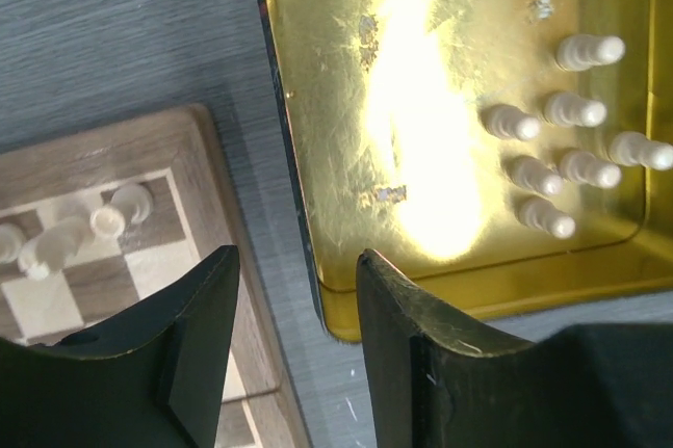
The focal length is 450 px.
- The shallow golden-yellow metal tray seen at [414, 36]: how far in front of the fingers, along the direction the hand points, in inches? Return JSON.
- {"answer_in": 4}
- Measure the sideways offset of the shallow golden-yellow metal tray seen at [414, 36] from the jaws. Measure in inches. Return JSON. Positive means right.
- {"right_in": 2}
